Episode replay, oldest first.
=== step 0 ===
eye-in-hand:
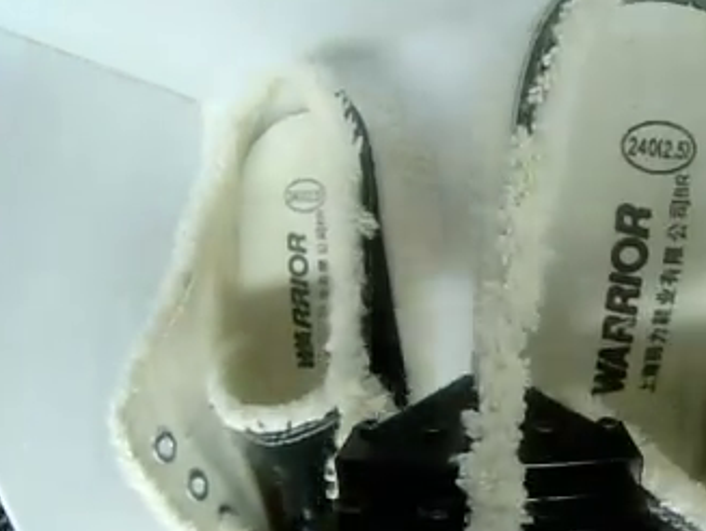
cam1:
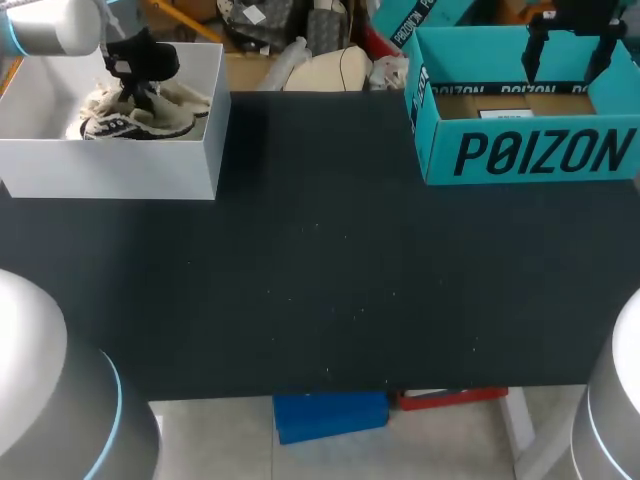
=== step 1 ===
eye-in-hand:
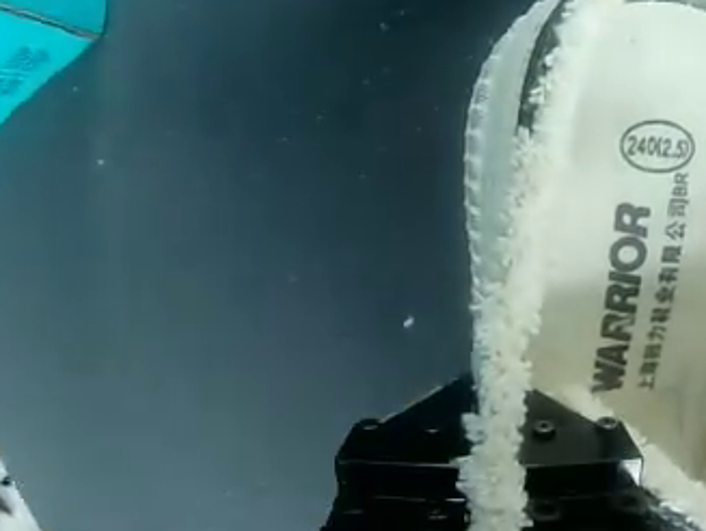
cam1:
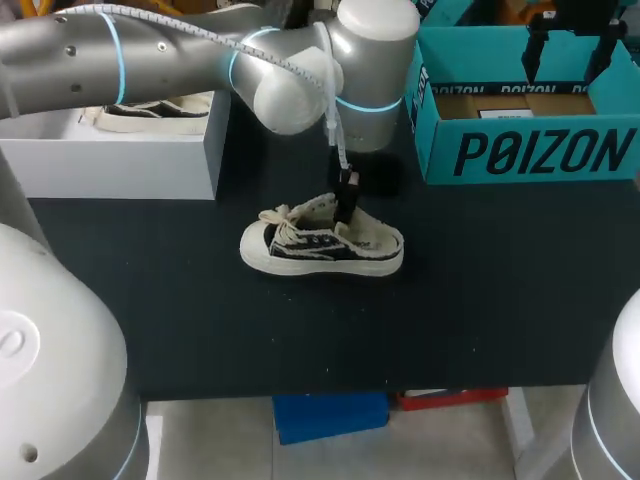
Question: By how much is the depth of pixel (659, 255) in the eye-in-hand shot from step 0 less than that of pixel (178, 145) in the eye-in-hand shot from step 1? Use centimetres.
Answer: 8 cm

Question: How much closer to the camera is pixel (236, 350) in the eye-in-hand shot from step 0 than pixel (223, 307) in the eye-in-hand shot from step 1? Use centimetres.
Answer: 4 cm

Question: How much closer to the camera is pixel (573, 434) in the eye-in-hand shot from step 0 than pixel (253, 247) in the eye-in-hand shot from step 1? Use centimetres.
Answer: 10 cm

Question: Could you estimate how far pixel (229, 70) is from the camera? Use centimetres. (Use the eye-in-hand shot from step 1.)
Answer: 17 cm

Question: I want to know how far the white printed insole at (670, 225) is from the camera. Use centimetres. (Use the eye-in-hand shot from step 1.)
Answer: 10 cm

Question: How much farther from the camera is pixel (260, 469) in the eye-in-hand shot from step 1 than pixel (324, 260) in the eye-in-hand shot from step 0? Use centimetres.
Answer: 4 cm

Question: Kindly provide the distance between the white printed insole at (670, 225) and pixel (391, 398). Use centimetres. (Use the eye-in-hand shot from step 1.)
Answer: 12 cm

